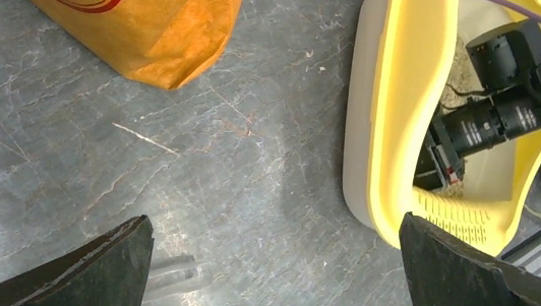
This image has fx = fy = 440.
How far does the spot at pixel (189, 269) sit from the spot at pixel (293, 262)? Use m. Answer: 0.131 m
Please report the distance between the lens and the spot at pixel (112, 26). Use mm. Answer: 315 mm
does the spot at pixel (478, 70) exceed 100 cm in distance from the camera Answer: No
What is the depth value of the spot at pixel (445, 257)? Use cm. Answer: 10.7 cm
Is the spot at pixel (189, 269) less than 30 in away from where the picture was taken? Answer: Yes
